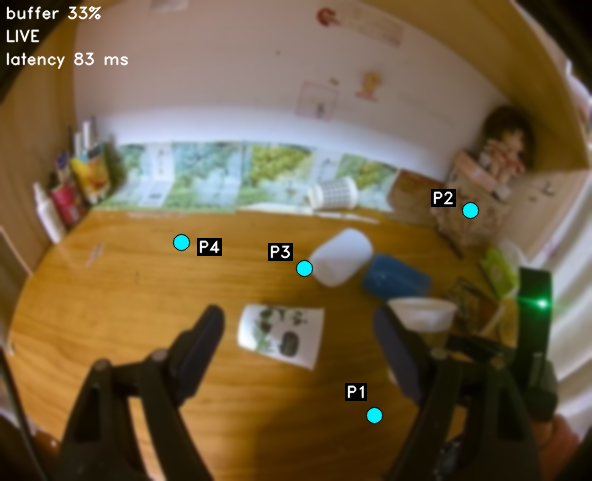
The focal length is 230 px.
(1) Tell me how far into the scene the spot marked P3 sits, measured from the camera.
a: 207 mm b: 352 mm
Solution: b
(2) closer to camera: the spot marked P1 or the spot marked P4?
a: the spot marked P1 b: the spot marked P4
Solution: a
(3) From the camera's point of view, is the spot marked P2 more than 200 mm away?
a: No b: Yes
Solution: b
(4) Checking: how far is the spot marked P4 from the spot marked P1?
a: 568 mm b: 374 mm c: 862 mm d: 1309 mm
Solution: b
